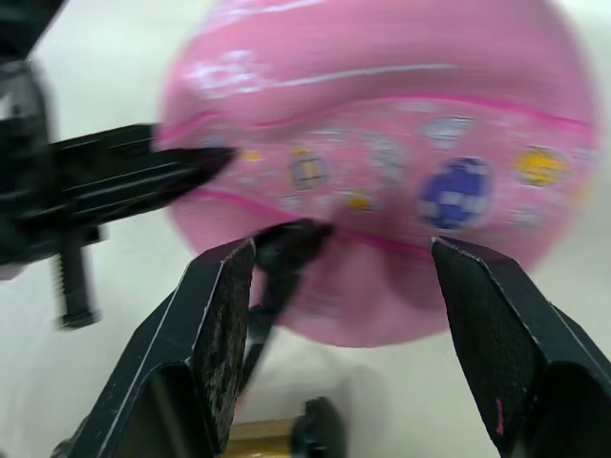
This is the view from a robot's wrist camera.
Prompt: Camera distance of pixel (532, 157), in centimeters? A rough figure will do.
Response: 11 centimeters

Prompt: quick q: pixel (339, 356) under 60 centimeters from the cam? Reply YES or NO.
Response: YES

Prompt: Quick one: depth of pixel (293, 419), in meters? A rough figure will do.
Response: 0.20 meters

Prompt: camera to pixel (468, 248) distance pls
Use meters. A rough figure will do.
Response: 0.09 meters

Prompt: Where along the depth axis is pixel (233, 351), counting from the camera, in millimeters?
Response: 73 millimeters

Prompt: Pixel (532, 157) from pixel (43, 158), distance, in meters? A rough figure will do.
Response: 0.18 meters

